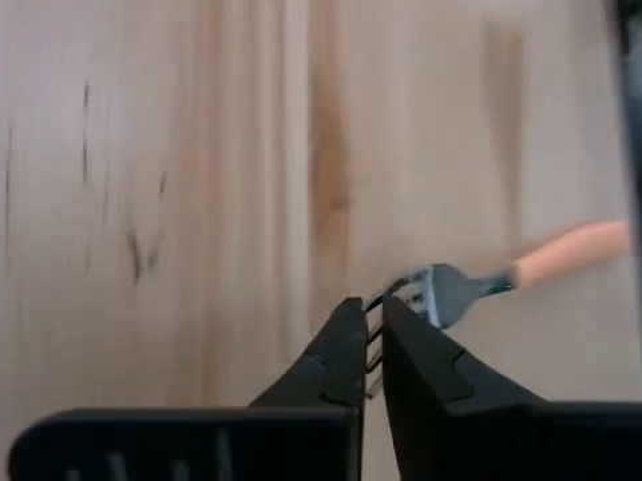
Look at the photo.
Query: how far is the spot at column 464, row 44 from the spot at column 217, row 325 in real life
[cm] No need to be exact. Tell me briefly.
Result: Around 16 cm.
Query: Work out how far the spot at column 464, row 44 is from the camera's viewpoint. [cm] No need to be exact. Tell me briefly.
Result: About 19 cm from the camera.
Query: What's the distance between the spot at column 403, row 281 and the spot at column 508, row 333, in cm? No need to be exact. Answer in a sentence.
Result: It comes to 6 cm.
